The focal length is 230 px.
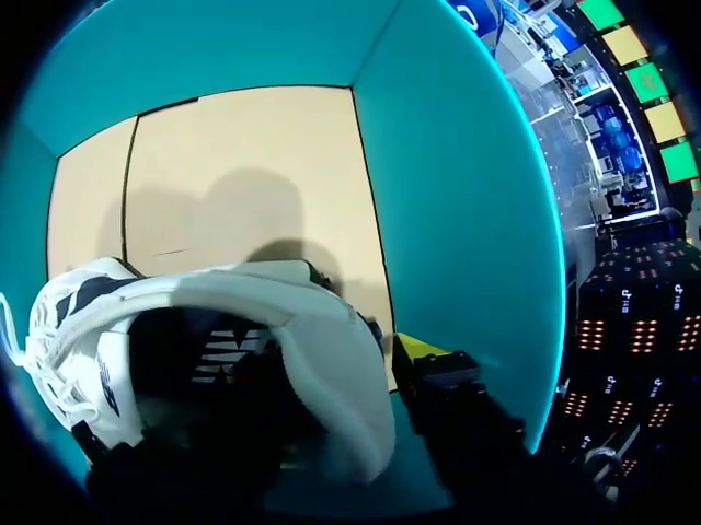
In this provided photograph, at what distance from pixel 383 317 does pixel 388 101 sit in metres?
0.162

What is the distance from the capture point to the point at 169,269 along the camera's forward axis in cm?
12.7

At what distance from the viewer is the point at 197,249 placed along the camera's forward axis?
0.136 metres

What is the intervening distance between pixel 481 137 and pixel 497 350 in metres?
0.094

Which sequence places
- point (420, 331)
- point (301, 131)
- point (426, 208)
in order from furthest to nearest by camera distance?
point (301, 131), point (420, 331), point (426, 208)

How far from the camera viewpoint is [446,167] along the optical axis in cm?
10.2

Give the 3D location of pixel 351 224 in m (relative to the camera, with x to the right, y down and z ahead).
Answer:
(-0.001, -0.021, 0.175)

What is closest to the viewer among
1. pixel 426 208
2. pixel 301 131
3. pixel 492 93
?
pixel 492 93

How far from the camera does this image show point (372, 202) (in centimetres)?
18.2

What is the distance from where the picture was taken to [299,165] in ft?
0.539

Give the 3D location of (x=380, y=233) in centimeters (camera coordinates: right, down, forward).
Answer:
(2.1, -1.5, 17.7)

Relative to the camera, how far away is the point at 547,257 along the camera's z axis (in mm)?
60

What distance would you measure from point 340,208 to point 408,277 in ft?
0.234

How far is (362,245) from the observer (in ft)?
0.579

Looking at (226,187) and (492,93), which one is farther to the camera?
(226,187)

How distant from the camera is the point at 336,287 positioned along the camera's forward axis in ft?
0.551

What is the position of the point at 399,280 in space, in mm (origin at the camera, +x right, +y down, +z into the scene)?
(33, 19, 162)

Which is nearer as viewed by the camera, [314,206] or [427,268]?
[427,268]

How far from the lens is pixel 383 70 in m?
0.127

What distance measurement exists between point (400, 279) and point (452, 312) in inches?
2.09

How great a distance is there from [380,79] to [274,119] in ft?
0.294

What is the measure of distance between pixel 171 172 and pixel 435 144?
0.183 m
